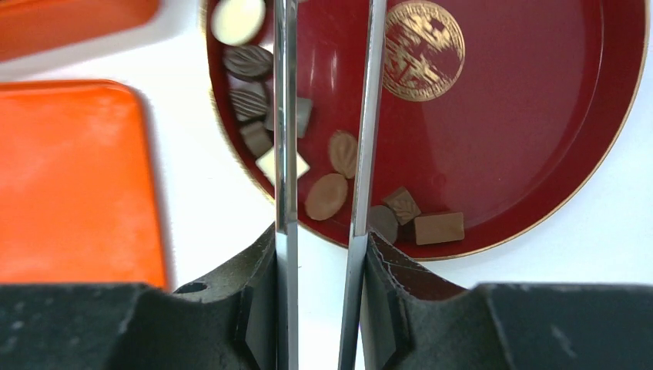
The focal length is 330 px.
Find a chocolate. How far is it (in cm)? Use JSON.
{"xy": [327, 194], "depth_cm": 23.8}
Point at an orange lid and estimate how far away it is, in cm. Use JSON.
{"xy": [80, 237], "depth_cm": 25.3}
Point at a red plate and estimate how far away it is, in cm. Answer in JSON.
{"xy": [510, 79], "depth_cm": 24.9}
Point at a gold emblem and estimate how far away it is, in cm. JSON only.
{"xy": [425, 42], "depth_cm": 24.3}
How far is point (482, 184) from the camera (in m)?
0.258
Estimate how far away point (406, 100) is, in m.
0.248
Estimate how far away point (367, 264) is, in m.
0.104
